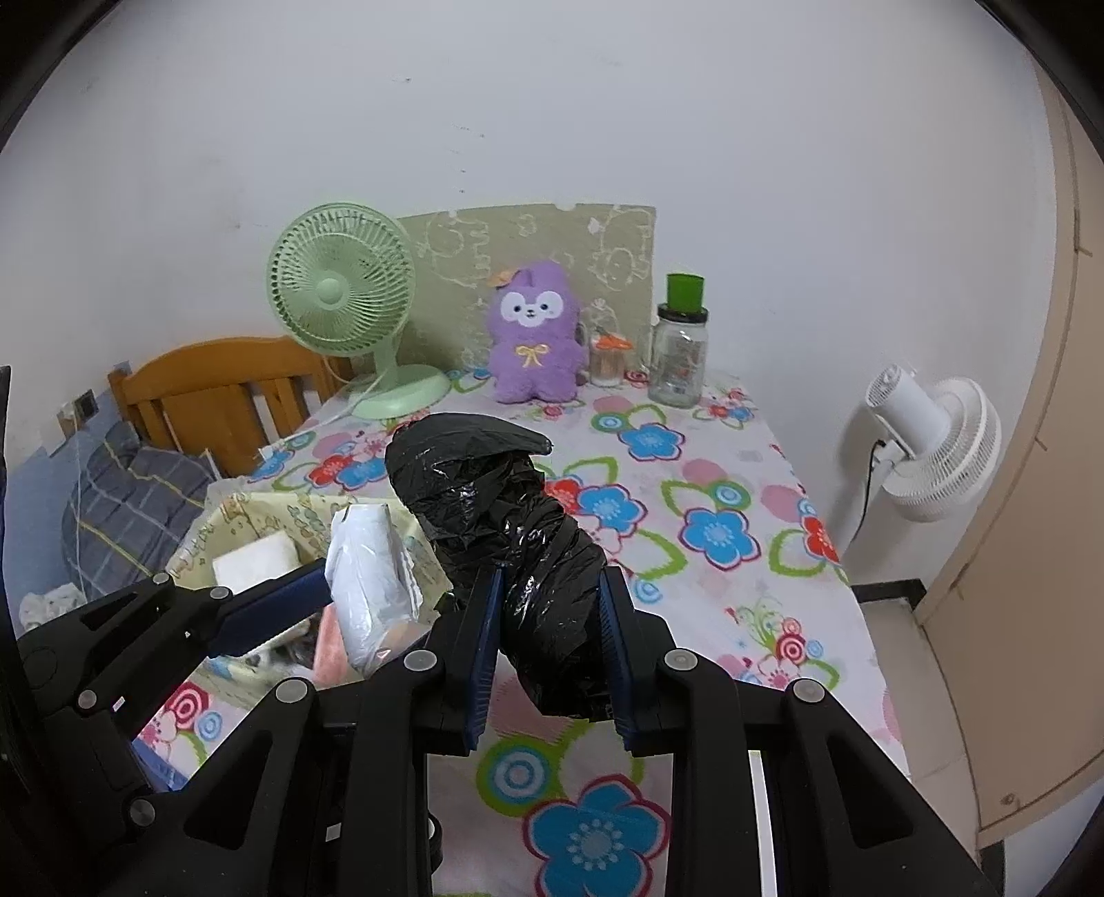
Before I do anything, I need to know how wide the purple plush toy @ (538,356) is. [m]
About 0.126 m, judging by the image.
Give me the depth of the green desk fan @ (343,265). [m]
Looks like 0.434 m.
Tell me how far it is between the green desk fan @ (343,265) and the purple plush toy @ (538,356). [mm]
It's about 294 mm.
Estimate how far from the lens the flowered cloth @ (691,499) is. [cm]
That's 42.5 cm.
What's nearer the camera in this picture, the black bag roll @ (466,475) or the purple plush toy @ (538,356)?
The black bag roll is in front.
